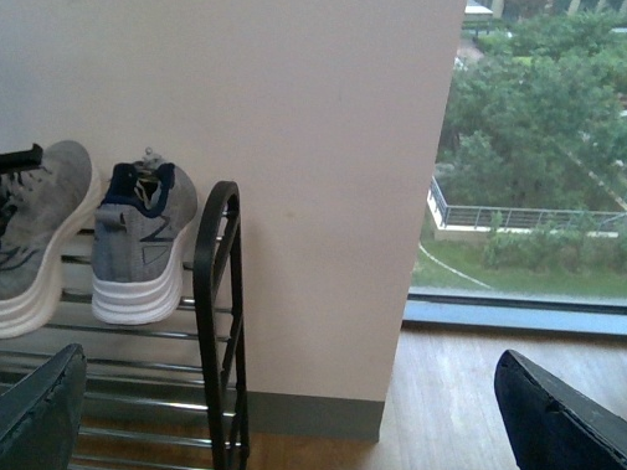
How far does the shoe seen at 9,282 sit from the gripper fingertips? Write numbers in words.
Thirty-eight centimetres
